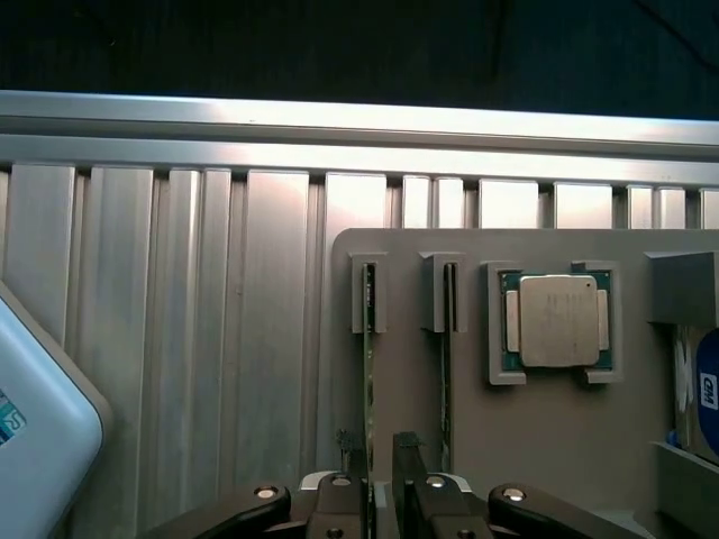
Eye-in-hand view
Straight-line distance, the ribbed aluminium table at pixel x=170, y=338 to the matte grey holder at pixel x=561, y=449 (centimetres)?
20.3
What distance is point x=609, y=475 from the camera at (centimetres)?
21.8
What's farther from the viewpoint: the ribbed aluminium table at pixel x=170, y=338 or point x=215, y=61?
point x=215, y=61
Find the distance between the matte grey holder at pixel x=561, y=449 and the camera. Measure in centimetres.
21.7
